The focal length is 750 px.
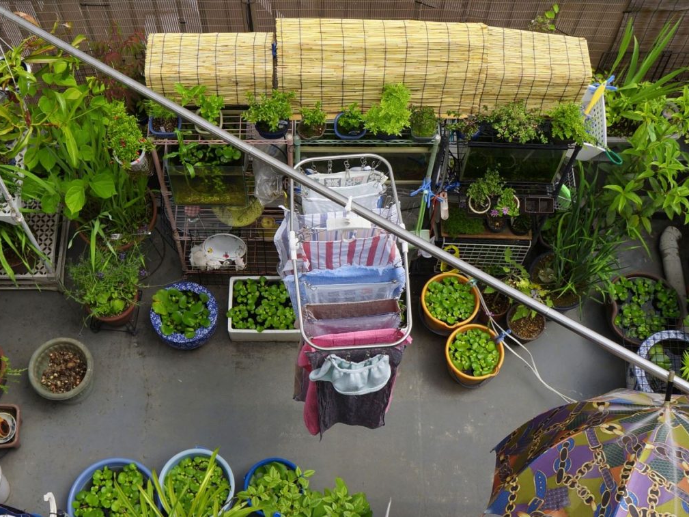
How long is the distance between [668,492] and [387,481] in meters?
2.17

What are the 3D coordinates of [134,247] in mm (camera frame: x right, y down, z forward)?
(-1430, -75, 5033)

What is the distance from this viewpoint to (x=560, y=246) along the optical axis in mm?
4989

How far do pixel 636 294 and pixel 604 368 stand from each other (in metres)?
0.55

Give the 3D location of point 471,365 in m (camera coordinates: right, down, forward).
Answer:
(0.82, 0.69, 4.91)

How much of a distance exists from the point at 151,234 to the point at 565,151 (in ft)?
9.51

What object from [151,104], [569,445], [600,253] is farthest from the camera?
[600,253]

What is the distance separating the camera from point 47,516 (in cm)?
442

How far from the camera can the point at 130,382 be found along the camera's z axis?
492 centimetres

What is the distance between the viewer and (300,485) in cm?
438

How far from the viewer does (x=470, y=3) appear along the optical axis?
16.4ft

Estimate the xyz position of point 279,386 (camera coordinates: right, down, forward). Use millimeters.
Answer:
(-433, 854, 4971)

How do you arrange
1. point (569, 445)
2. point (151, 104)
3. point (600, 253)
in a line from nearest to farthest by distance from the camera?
point (569, 445) < point (151, 104) < point (600, 253)

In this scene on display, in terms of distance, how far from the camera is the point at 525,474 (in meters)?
3.22

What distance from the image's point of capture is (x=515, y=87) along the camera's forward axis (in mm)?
4315

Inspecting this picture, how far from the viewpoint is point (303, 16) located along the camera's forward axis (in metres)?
5.06

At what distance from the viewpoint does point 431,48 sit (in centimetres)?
420

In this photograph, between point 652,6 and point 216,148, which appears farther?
point 652,6

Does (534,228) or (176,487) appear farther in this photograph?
(534,228)

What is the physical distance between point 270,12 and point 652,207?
2795mm

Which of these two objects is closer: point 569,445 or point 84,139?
point 569,445

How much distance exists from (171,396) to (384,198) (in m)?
1.92

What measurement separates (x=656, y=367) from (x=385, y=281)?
5.96 feet
